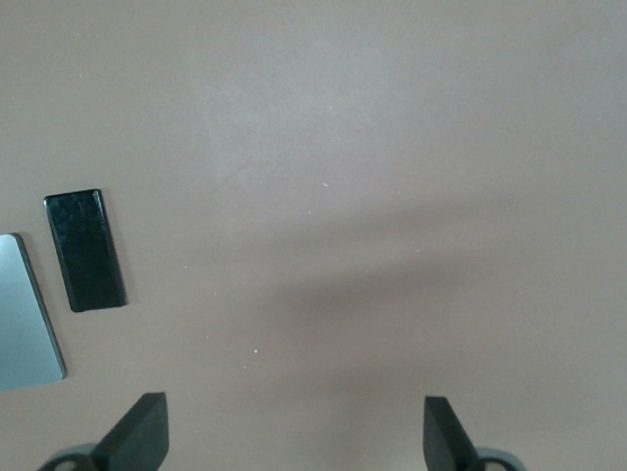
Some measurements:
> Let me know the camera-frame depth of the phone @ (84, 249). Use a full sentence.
From the viewpoint of this photo, the phone @ (84, 249) is 22.8 inches away.
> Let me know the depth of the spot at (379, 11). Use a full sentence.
From the viewpoint of this photo, the spot at (379, 11) is 20.4 inches away.
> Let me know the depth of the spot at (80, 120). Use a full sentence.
From the viewpoint of this photo, the spot at (80, 120) is 21.8 inches away.
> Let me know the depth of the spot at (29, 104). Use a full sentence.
From the viewpoint of this photo, the spot at (29, 104) is 21.8 inches away.
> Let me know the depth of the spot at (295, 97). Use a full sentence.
From the viewpoint of this photo, the spot at (295, 97) is 21.3 inches away.
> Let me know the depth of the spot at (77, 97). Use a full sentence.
From the viewpoint of this photo, the spot at (77, 97) is 21.7 inches away.
